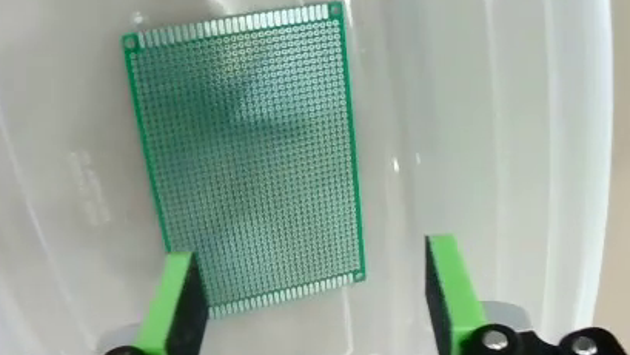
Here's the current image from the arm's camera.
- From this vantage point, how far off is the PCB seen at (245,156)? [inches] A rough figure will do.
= 8
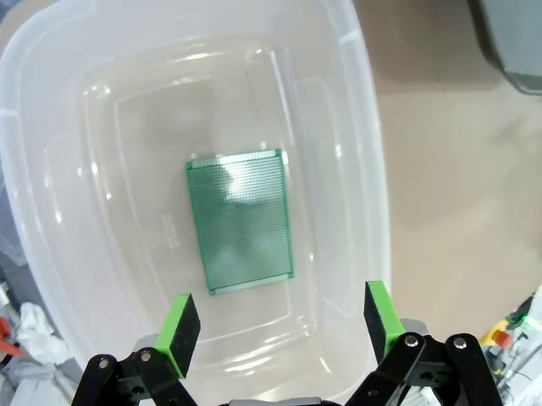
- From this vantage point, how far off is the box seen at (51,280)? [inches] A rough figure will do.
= 6
